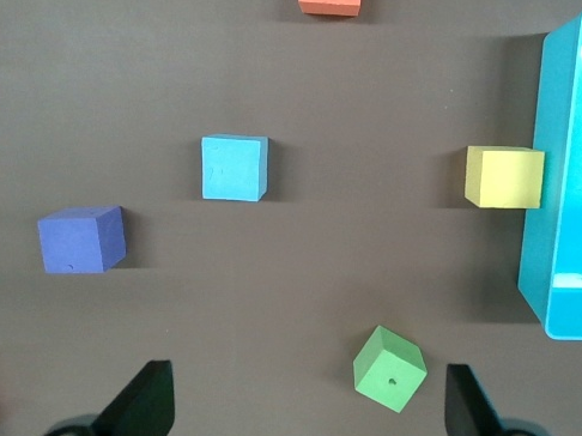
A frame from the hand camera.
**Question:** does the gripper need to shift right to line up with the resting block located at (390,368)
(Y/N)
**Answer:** Y

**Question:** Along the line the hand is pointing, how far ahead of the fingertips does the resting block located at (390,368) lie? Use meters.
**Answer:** 0.340

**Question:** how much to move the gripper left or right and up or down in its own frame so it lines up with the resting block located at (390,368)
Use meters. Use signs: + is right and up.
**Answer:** (0.066, -0.164)

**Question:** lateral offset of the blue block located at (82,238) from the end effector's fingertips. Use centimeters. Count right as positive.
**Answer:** -26.4

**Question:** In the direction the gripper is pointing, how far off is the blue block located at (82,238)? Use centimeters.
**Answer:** 32.7

